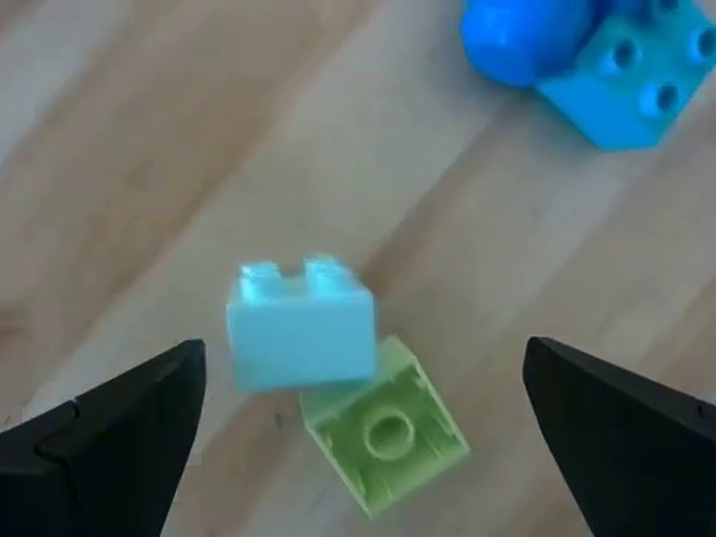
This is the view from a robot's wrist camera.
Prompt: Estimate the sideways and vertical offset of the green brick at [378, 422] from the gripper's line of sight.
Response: Jog 0.1in to the right and 0.8in down.

